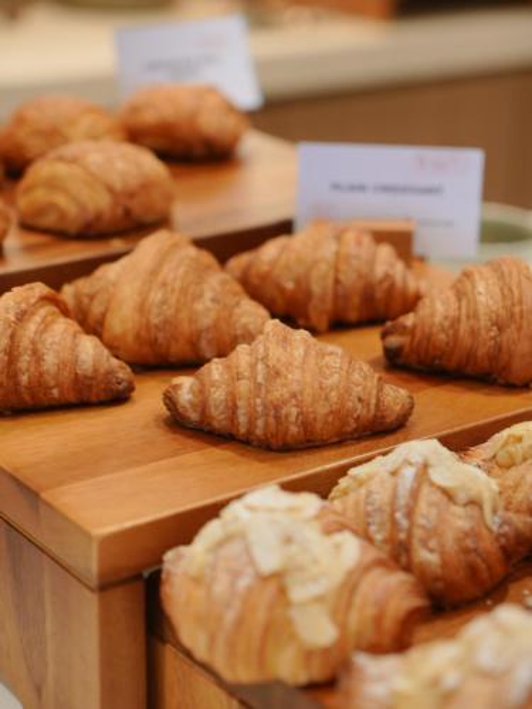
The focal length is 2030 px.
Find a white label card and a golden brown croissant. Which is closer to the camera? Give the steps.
White label card: pixel (397, 190), depth ≈ 123.5 cm
Golden brown croissant: pixel (284, 592), depth ≈ 83.9 cm
Compare the depths: 83.9 < 123.5
Answer: golden brown croissant
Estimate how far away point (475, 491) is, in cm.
91.0
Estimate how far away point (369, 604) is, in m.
0.842
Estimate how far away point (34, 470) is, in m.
0.953
